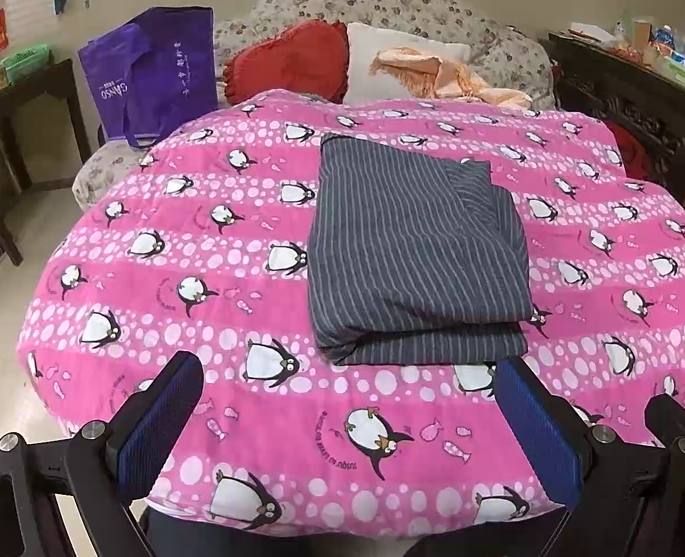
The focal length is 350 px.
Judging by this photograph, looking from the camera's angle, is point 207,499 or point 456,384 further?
point 456,384

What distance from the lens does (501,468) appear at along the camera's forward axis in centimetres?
22.5

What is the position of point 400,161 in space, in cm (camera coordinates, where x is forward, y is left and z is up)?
(46.4, -8.1, 16.2)

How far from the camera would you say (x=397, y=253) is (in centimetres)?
32.2

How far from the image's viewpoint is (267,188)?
499 mm

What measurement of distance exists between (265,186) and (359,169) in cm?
14.8

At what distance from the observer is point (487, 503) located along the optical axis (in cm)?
20.8

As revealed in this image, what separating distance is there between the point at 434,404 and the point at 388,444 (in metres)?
0.053

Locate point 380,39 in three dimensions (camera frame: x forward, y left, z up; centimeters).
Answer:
(88.8, -11.5, 72.4)

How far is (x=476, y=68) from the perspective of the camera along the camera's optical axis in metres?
0.990

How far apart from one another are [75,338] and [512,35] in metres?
1.481

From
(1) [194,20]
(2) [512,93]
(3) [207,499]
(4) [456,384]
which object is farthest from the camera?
(2) [512,93]

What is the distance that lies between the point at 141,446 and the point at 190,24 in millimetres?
910

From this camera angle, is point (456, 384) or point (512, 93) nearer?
point (456, 384)

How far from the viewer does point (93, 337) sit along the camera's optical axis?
0.298 metres

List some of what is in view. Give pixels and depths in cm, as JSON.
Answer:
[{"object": "pink penguin-print cover", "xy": [216, 256], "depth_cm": 40.4}, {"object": "floral sofa", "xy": [410, 11], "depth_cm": 90.9}, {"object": "red cushion", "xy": [290, 62], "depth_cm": 91.0}, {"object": "purple bag", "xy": [154, 68], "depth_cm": 61.7}, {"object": "orange cloth", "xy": [444, 76], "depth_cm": 82.6}]

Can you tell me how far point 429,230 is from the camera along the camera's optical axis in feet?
1.143

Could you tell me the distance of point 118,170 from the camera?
26.28 inches
